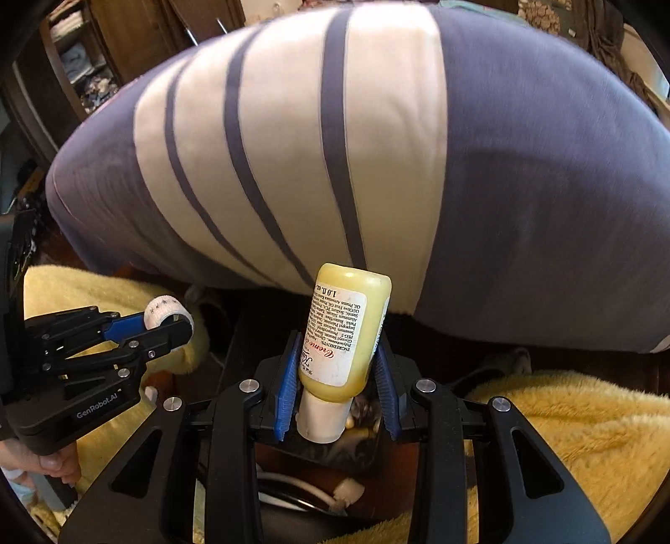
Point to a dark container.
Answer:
(335, 448)

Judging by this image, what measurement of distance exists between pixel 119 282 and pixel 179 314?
0.253m

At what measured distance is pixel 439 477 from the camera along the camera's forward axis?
40 millimetres

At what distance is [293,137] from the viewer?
0.338 ft

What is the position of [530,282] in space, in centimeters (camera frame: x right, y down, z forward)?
(11.8, 0.4, 12.2)

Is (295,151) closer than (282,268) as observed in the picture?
Yes

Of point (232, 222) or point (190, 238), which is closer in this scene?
point (232, 222)

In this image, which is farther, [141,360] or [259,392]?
[141,360]

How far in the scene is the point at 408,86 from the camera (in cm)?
7.9

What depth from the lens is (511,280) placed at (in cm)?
13.0

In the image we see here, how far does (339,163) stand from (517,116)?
3.20 inches

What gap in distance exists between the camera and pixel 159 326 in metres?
0.135

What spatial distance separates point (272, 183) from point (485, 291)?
5.89 inches

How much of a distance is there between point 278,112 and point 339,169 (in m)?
0.040

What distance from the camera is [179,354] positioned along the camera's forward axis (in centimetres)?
35.2

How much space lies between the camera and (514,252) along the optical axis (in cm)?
10.6

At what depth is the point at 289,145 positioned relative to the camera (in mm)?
107

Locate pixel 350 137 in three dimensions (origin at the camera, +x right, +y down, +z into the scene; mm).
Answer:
(7, -57, 96)
